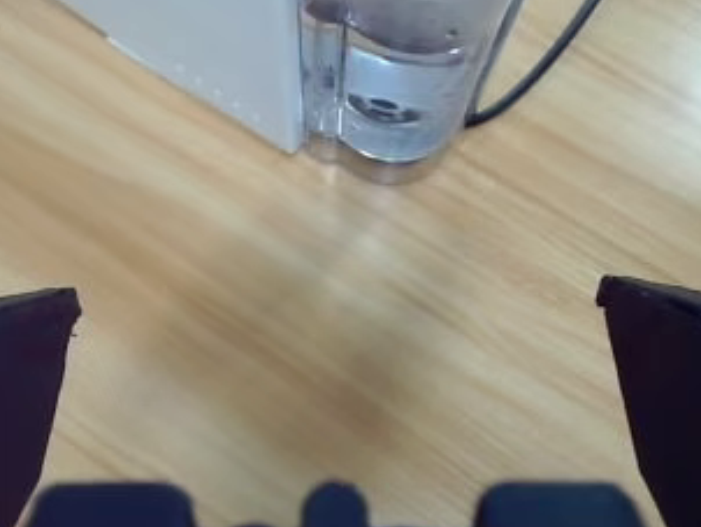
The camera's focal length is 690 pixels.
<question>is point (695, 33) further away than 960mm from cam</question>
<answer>No.</answer>
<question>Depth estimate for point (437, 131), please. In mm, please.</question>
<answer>Roughly 326mm.</answer>
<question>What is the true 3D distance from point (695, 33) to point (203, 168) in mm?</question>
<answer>Roughly 285mm.</answer>
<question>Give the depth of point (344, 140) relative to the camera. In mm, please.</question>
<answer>Roughly 342mm.</answer>
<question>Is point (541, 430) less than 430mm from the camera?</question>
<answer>Yes.</answer>
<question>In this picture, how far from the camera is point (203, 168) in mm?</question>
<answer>Roughly 365mm.</answer>
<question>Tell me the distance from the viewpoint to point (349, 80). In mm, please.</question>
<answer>Roughly 294mm.</answer>
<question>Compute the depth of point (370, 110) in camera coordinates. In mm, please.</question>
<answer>Roughly 308mm.</answer>
